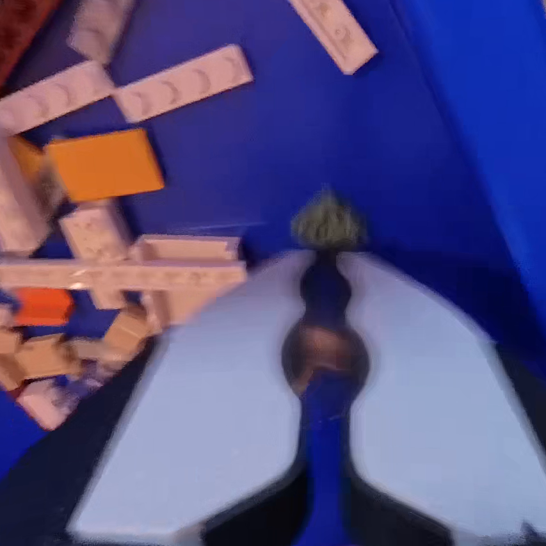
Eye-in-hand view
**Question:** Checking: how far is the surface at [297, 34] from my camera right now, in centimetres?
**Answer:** 11.6 centimetres

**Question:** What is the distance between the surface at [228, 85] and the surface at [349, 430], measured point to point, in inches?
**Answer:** 3.3 inches

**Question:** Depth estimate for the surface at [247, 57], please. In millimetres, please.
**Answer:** 121 millimetres

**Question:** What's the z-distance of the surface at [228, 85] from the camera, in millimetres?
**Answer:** 123 millimetres

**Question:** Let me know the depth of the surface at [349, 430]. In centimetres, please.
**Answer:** 7.6 centimetres

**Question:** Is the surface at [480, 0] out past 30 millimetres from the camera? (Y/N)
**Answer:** Y

